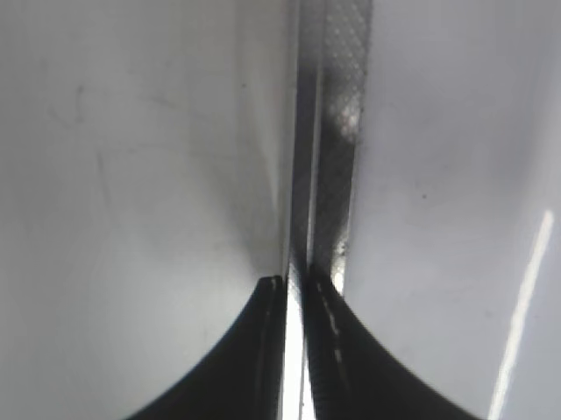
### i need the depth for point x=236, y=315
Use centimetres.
13.0 cm

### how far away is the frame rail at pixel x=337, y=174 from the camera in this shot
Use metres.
0.112 m

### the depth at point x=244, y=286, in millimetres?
128 mm

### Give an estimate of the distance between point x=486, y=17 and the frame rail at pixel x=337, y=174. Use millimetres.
50 mm

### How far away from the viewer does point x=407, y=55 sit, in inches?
4.1 in

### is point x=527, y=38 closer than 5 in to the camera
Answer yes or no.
yes

